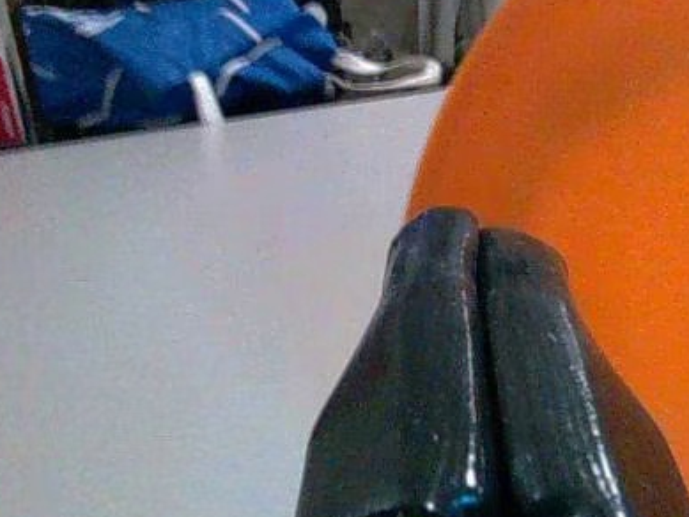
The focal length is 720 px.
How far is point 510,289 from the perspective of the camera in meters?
0.075

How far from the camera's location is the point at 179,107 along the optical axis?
802 millimetres

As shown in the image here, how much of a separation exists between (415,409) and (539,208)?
96 millimetres

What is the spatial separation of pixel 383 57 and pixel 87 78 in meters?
0.412

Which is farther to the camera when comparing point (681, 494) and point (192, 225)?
point (192, 225)

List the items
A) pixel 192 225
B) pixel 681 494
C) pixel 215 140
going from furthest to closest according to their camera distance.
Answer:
pixel 215 140 > pixel 192 225 > pixel 681 494

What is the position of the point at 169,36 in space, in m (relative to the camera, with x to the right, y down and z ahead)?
(-0.194, -0.248, 0.798)

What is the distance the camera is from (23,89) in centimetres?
80.8

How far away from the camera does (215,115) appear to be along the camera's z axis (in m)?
0.808

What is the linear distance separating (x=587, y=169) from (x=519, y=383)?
96mm

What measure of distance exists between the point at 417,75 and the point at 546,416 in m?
0.940

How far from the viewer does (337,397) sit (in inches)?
2.84

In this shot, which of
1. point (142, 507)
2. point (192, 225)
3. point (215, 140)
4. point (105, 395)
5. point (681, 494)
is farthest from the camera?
point (215, 140)

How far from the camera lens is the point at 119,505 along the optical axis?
12.28 inches

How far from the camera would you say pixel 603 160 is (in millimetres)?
148

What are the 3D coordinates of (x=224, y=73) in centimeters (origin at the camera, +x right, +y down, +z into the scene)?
(-13.6, -21.0, 81.2)

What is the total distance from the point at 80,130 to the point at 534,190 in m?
0.763

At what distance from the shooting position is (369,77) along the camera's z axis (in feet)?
3.104

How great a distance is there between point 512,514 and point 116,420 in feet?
1.086

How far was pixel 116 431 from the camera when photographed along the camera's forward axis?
355 millimetres

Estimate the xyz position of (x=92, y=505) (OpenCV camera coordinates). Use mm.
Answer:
(-103, 101, 313)

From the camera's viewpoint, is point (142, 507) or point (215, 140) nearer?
point (142, 507)

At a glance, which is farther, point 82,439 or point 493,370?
point 82,439
